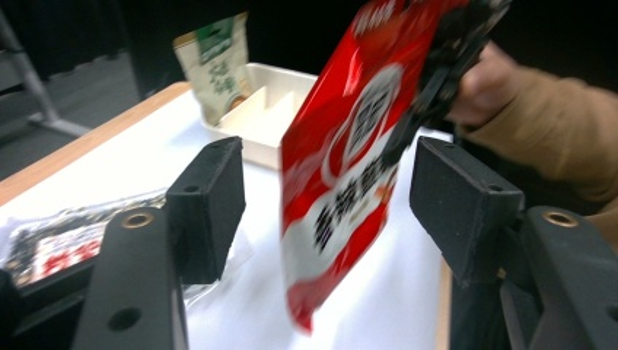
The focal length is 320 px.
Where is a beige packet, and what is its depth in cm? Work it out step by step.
Pixel: (212, 50)
Edges: (207, 25), (238, 102)
Size in the image = sqrt((238 - 207)^2 + (102 - 25)^2) = 83 px
Actual size: about 11.9 cm
Depth = focal length * actual size / size in the image = 320 * 11.9 / 83 = 45.9 cm
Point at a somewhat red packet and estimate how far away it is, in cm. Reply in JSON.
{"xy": [337, 178], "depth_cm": 18.7}
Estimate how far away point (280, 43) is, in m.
1.09
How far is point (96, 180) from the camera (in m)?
0.42
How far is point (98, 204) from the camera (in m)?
0.37
